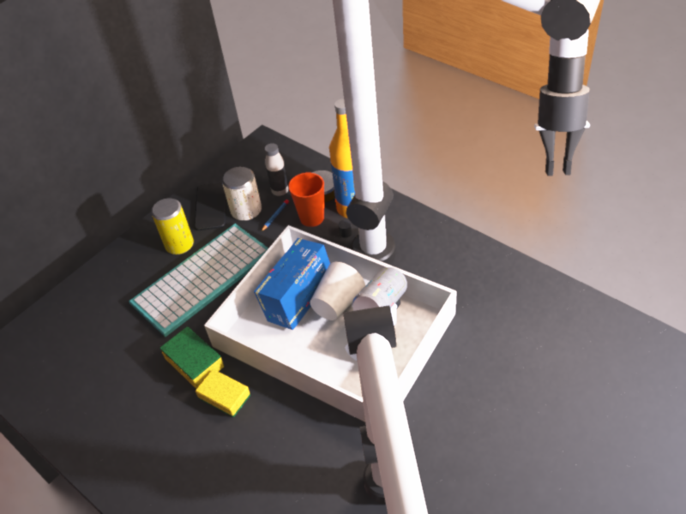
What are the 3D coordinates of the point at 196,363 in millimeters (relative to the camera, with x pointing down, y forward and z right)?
(208, 1434, -285)

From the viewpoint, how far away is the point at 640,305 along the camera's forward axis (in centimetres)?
234.1

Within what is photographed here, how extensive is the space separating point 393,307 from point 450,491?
0.375 metres

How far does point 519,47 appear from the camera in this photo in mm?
2945

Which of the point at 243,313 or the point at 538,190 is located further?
the point at 538,190

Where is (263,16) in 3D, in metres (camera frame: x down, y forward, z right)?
(-1.192, 3.648, -0.393)

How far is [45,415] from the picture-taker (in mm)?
1431

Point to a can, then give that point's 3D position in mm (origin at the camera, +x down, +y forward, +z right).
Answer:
(382, 289), at (62, 1392, 74)

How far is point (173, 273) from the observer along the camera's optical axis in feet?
5.314

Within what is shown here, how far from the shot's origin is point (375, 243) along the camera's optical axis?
5.116ft

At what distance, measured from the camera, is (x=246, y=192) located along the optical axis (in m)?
1.664

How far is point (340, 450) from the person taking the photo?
1332mm

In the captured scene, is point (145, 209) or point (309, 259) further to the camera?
point (145, 209)

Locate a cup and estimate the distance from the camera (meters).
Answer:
[336, 290], 1.468 meters

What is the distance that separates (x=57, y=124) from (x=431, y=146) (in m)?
1.648

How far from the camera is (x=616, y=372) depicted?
1.388m

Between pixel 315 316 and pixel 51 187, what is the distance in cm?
67.2

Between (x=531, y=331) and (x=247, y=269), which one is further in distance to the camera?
(x=247, y=269)

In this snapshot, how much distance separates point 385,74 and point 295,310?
201.1cm
